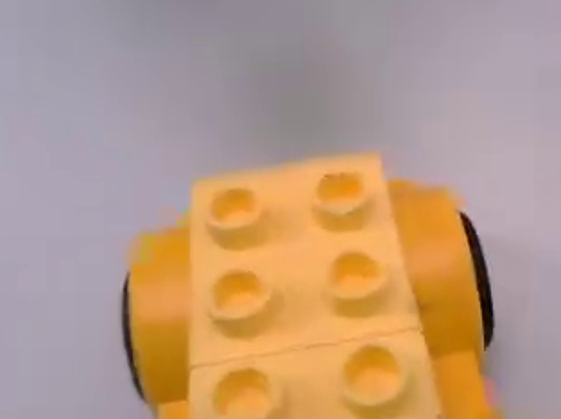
Looking at this photo, is the spot at column 353, row 385 or the spot at column 110, row 256 farther from where the picture was taken? Answer: spot at column 110, row 256
How much further from the lens than the spot at column 226, row 126 is the spot at column 67, row 31? Report lengths in inches. Leave out the unit. Answer: 1.7
How much more remote from the camera is the spot at column 370, row 18 than the spot at column 441, row 226? Report lengths in inches. Leave out the unit. Answer: 4.1
Say whether the spot at column 511, row 231 is located less than 3 inches from the camera that shot this. Answer: Nope.
Can you estimate how far the spot at column 511, row 231 is from the spot at column 110, row 256? Report lengths in inches. Leave out the unit. Answer: 3.6
How far is the spot at column 441, row 226 to the spot at column 370, row 18? Report lengths in inches. Leave out the unit. Answer: 4.8
